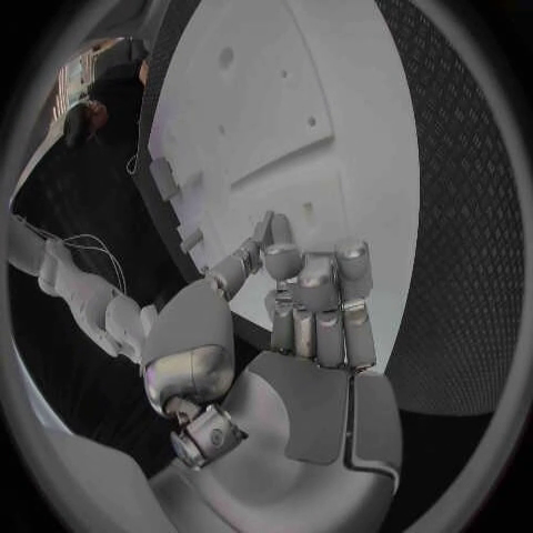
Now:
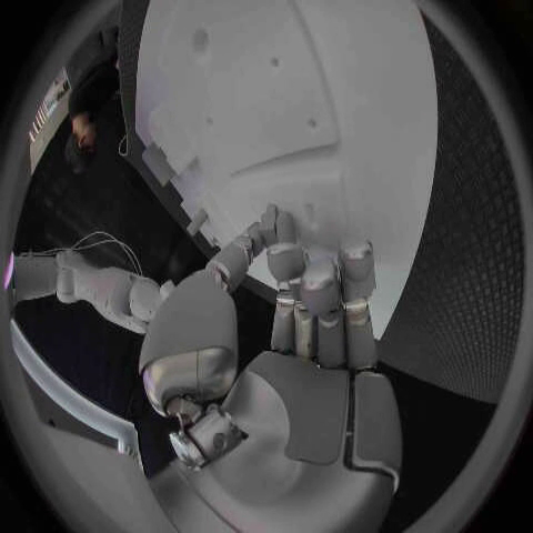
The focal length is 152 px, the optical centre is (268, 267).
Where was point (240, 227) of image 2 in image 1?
[232, 247]
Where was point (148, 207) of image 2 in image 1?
[144, 230]
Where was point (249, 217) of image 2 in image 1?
[244, 234]
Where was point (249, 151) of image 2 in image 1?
[252, 156]
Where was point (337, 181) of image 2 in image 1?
[333, 175]
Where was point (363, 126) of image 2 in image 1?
[354, 122]
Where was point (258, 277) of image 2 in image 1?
[245, 313]
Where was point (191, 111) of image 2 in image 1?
[205, 121]
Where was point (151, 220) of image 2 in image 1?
[145, 244]
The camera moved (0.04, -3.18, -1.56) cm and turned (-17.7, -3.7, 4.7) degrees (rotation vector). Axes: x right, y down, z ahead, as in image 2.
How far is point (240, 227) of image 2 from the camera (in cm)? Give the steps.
In image 1: (232, 247)
Lens distortion: too large to triangulate
Estimated depth ≈ 20.7 cm
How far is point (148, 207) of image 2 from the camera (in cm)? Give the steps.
In image 1: (144, 230)
Lens distortion: too large to triangulate
Estimated depth ≈ 45.9 cm
